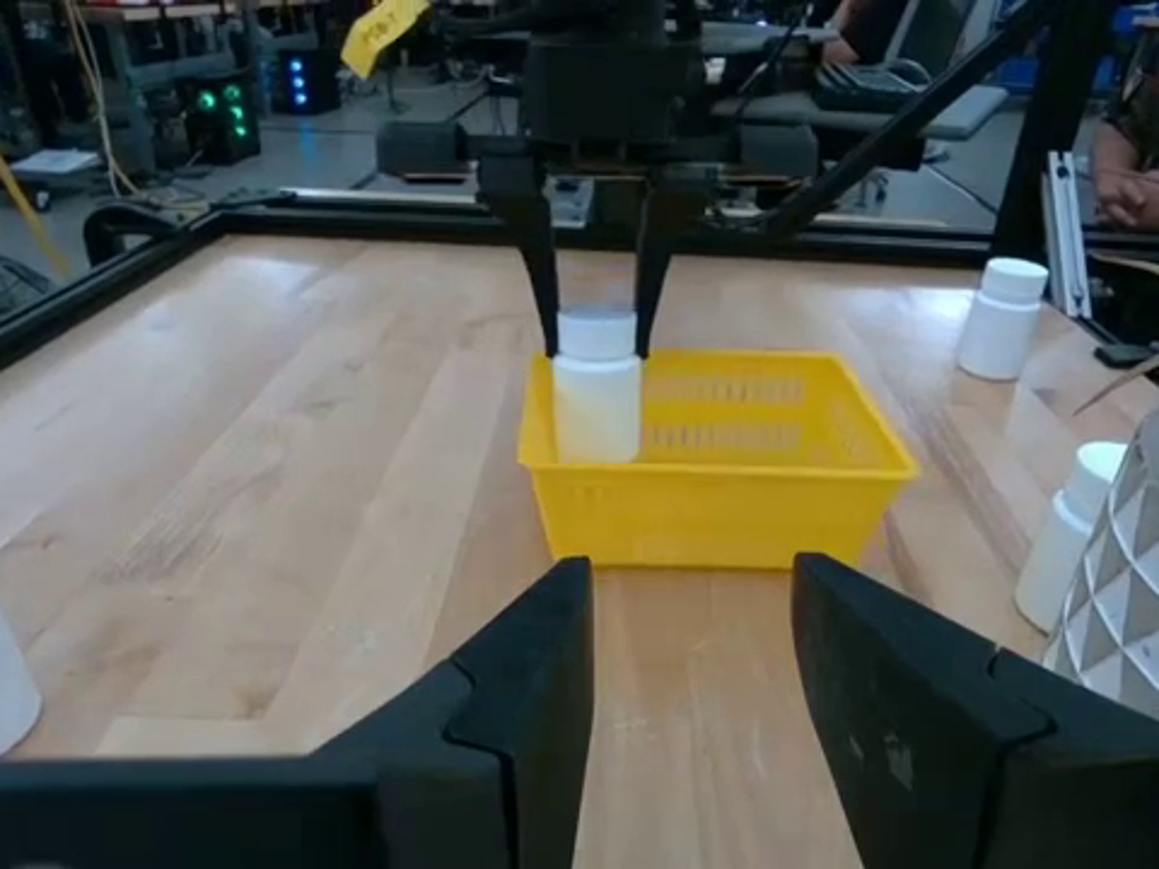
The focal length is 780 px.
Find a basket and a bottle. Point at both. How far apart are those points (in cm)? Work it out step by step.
Basket: at (749, 491), depth ≈ 29.5 cm
Bottle: at (1078, 503), depth ≈ 27.9 cm
Offset in the image plane ≈ 11.6 cm
Depth offset = 29.5 - 27.9 = 1.6 cm
Total distance = sqrt(offset in the image plane^2 + depth offset^2) = sqrt(11.6^2 + 1.6^2) = 11.7 cm
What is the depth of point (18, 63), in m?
3.396
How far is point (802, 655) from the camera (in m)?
0.099
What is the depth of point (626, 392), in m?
0.350
